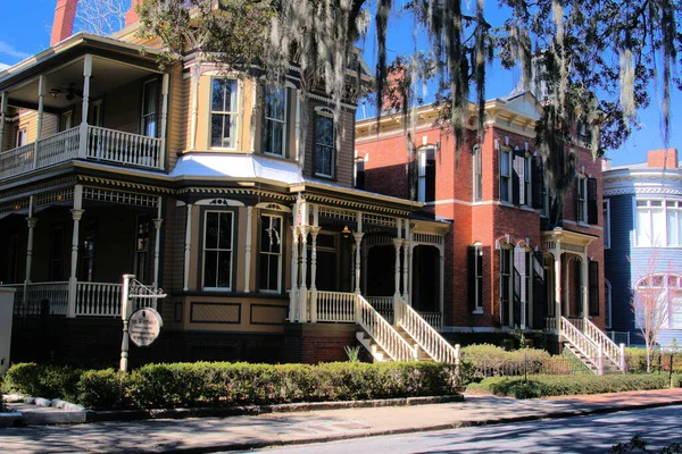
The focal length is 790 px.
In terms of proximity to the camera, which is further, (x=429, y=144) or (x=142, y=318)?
(x=429, y=144)

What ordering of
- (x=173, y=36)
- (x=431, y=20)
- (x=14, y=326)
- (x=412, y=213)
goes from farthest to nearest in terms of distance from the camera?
1. (x=412, y=213)
2. (x=14, y=326)
3. (x=173, y=36)
4. (x=431, y=20)

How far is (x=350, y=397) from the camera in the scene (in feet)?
58.2

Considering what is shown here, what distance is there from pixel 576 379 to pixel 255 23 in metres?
14.2

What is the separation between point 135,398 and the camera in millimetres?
14711

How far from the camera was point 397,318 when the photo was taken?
2375 centimetres

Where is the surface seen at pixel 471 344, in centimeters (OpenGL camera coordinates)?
(451, -408, -2727)

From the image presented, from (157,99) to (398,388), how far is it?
36.6ft

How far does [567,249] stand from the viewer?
31.2m

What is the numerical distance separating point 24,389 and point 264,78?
872 cm

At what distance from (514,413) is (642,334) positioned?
19.4 m

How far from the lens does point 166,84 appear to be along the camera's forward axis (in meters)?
22.6

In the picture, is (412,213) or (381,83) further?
(412,213)

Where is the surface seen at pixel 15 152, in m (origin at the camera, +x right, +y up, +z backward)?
(-9.81, 2.24, -23.67)

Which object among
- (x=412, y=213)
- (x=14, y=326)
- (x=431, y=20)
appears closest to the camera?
(x=431, y=20)

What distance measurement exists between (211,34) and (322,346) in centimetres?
894

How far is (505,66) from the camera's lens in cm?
1480

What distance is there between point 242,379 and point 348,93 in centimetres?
1214

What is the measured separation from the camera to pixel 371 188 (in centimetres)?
3139

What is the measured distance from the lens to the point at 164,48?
73.9 ft

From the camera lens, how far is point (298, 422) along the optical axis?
14.9 metres

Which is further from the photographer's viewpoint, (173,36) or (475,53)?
(173,36)

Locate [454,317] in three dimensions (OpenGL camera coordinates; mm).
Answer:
(4089, -3267, -28422)
